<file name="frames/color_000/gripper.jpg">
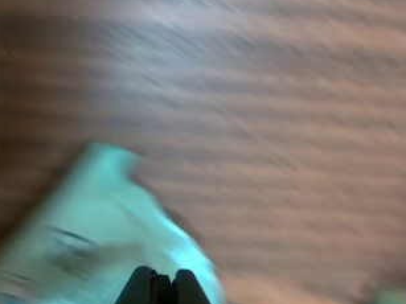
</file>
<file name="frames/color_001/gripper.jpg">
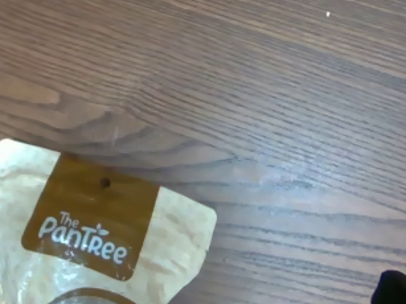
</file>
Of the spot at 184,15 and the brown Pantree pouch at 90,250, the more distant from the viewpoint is the spot at 184,15.
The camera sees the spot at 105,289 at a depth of 24.4 cm.
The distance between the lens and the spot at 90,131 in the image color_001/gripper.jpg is 29.9 cm.
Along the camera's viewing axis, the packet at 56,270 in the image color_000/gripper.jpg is 11.7 cm out.
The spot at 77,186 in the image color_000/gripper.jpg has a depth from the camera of 11.7 cm.
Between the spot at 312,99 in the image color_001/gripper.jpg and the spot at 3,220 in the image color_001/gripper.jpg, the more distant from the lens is the spot at 312,99 in the image color_001/gripper.jpg.
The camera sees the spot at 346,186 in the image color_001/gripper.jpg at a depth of 30.3 cm.
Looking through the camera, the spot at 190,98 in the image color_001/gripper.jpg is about 30.4 cm away.
